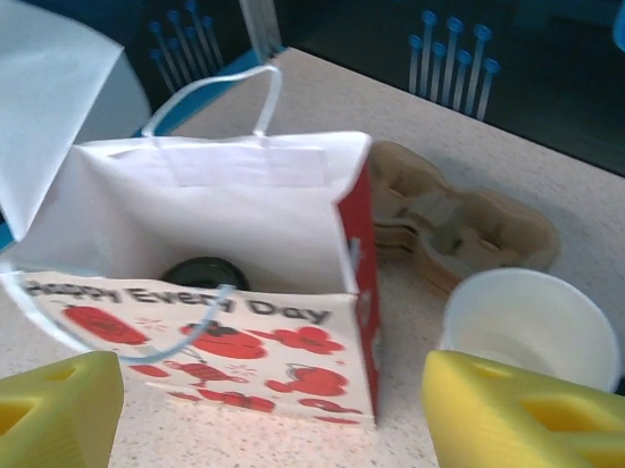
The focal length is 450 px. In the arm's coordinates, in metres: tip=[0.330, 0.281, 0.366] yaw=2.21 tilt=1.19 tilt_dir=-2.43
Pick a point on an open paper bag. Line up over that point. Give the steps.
Open paper bag: pixel (291, 220)
Going straight down, the gripper lands: below the image
Offset right in the image ≈ -0.016 m
Offset up in the image ≈ 0.189 m
Image right, in the arm's axes = (cos(yaw), sin(yaw)) = (cos(2.21), sin(2.21)) = (-0.597, 0.803)
Image up, in the arm's axes = (-sin(yaw), cos(yaw)) = (-0.803, -0.597)
Move = offset right × image right + offset up × image up = -0.016 × (-0.597, 0.803) + 0.189 × (-0.803, -0.597) = (-0.142, -0.126) m
Target = tip + move = (0.330, 0.281) + (-0.142, -0.126) = (0.188, 0.155) m
Distance to move = √((-0.142)² + (-0.126)²) = 0.190 m
Lined up already (within 0.02 m)? 0.190 ≥ 0.02, so no
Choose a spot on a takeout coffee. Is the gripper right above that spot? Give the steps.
Takeout coffee: pixel (203, 273)
Going straight down, the gripper lands: below the image
Offset right in the image ≈ -0.101 m
Offset up in the image ≈ 0.181 m
Image right, in the arm's axes = (cos(yaw), sin(yaw)) = (cos(2.21), sin(2.21)) = (-0.597, 0.803)
Image up, in the arm's axes = (-sin(yaw), cos(yaw)) = (-0.803, -0.597)
Move = offset right × image right + offset up × image up = -0.101 × (-0.597, 0.803) + 0.181 × (-0.803, -0.597) = (-0.085, -0.189) m
Target = tip + move = (0.330, 0.281) + (-0.085, -0.189) = (0.245, 0.092) m
Distance to move = √((-0.085)² + (-0.189)²) = 0.207 m
Lined up (within 0.02 m)? 0.207 ≥ 0.02, so no
